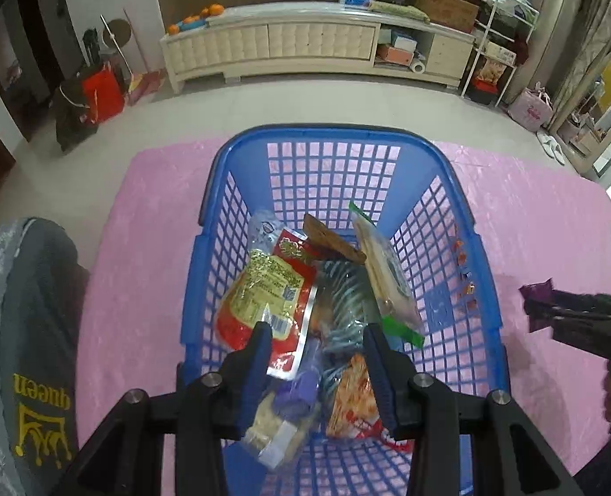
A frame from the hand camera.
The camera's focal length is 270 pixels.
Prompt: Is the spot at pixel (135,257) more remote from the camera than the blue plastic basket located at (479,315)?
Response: yes

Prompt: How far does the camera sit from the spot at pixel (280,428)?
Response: about 144mm

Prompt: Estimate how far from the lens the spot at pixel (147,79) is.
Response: about 1334mm

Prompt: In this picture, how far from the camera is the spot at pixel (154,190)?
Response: about 323mm

